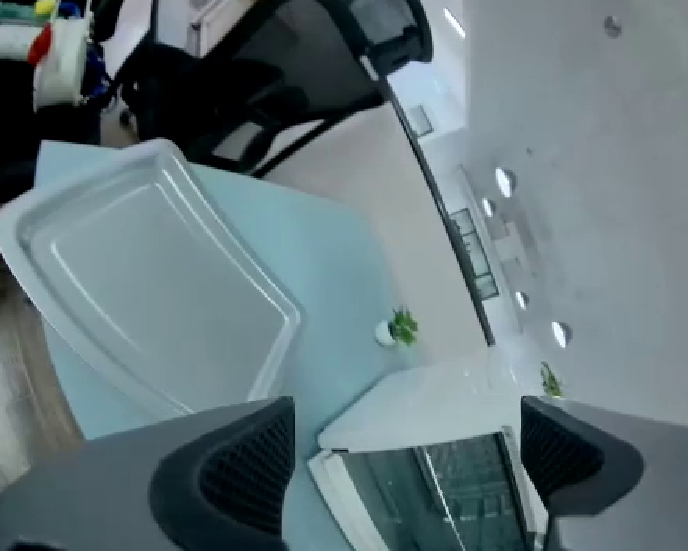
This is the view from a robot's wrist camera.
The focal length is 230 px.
How much distance separates the camera from point x=314, y=167?
Options: 298.3 centimeters | 52.0 centimeters | 93.0 centimeters | 166.6 centimeters
93.0 centimeters

Depth of point x=272, y=175 minus depth of point x=309, y=319?
Options: 39.3 centimeters | 64.2 centimeters | 24.1 centimeters
64.2 centimeters

How far away does point x=230, y=364 sit from the point where this was shot?
Options: 4.9 centimeters | 25.4 centimeters | 14.7 centimeters | 8.5 centimeters
25.4 centimeters

distance camera point x=264, y=95
Options: 19.5 centimeters | 34.0 centimeters | 59.3 centimeters
59.3 centimeters

Which one's nearer, point x=219, y=350 or point x=345, y=128?
Options: point x=219, y=350 | point x=345, y=128
point x=219, y=350

If you stretched a string from point x=264, y=95 straight to point x=272, y=175, how long would it be?
Options: 10.3 centimeters | 45.3 centimeters | 21.6 centimeters | 95.2 centimeters
45.3 centimeters

